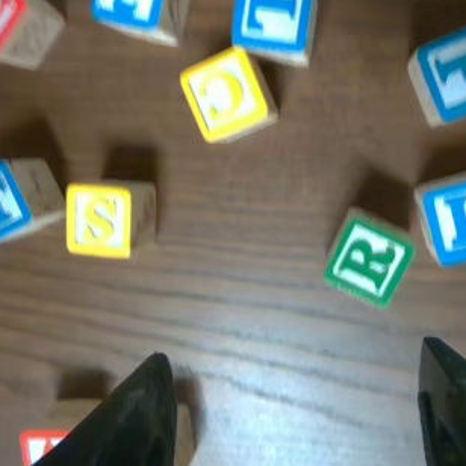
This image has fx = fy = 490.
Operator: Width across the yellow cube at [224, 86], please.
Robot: 3.2 centimetres.
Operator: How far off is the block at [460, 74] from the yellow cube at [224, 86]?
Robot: 9.2 centimetres.
